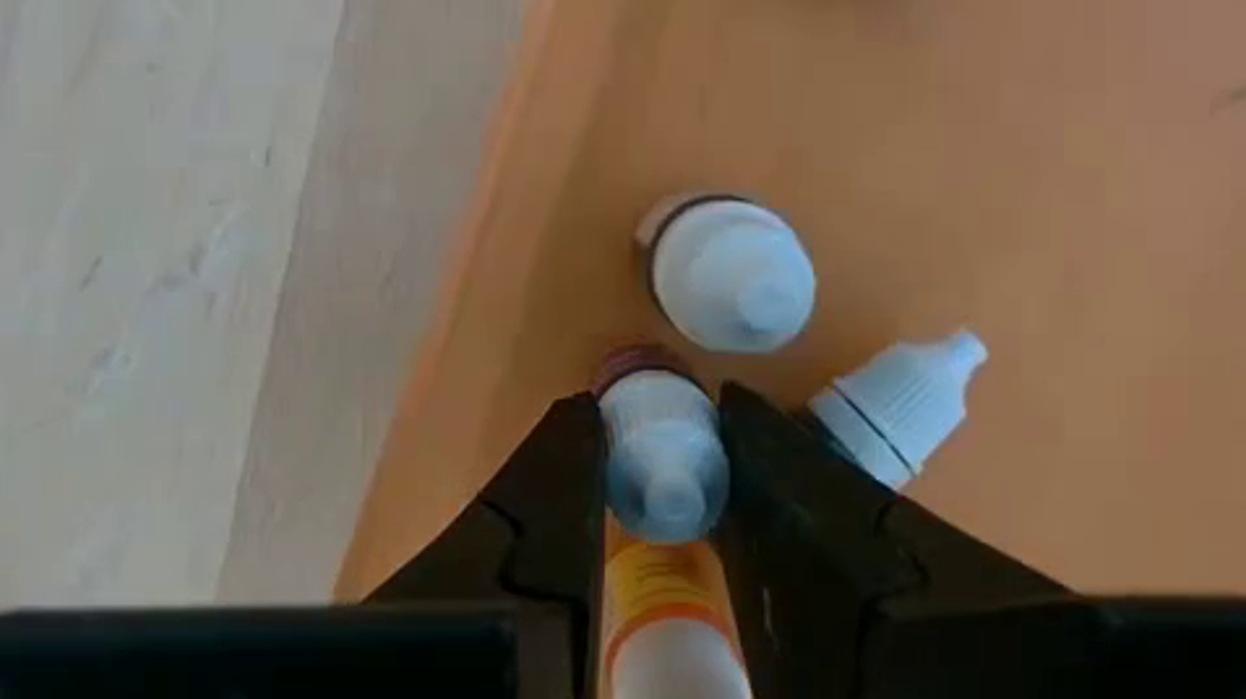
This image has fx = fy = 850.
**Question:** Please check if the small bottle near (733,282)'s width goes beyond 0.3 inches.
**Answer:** yes

